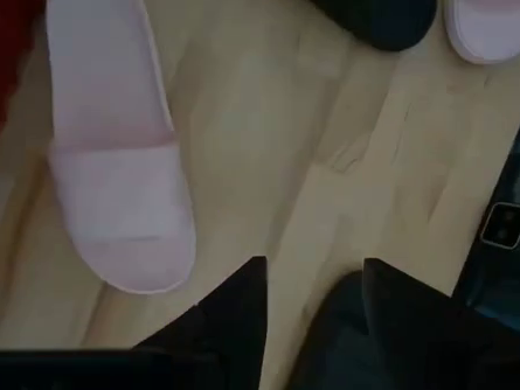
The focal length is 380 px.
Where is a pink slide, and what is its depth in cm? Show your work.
Location: (120, 186)
Edge pixels: (49, 158), (174, 131)
Span in pixels = sqrt((174 - 49)^2 + (158 - 131)^2) = 128 px
Real span: about 9.0 cm
Distance from the camera = focal length * real span / span in pixels = 380 * 9.0 / 128 = 26.7 cm
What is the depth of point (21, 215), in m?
0.315
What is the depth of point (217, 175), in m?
0.343
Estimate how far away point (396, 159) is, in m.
0.372
